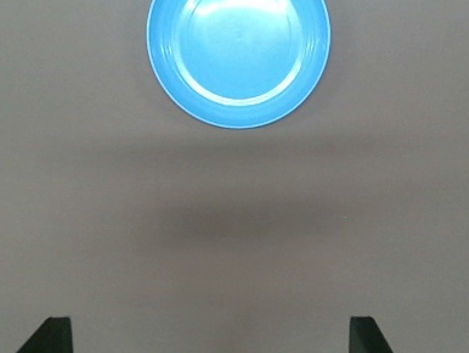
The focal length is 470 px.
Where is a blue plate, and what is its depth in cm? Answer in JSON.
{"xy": [239, 22], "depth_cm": 51.9}
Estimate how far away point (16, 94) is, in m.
0.544
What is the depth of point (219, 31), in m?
0.521
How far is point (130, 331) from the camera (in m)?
0.611
